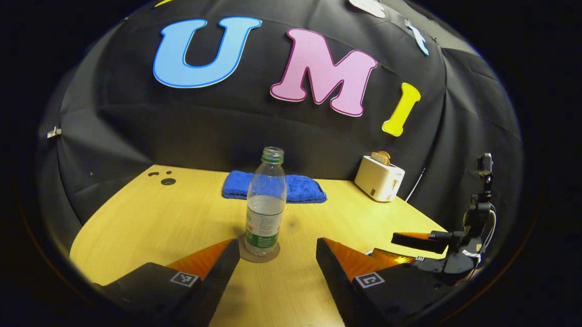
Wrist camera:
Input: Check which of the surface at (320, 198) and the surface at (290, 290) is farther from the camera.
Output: the surface at (320, 198)
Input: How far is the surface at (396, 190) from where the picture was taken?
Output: ~594 mm
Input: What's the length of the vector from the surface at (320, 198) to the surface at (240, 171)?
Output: ~295 mm
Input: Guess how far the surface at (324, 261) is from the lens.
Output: ~116 mm
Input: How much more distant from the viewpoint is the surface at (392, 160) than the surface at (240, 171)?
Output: ~171 mm
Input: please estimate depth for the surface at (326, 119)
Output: ~538 mm
